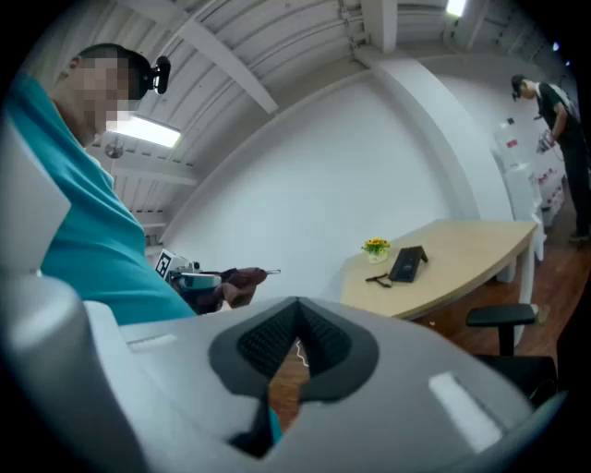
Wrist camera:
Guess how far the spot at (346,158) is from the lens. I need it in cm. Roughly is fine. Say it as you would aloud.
one hundred twenty-five centimetres
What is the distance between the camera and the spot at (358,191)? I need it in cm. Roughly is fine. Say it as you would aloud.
one hundred twenty-four centimetres
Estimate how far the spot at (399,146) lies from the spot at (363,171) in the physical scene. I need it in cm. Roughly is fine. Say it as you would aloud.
forty-six centimetres
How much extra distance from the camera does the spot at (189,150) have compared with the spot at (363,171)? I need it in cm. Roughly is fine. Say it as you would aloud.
forty-five centimetres
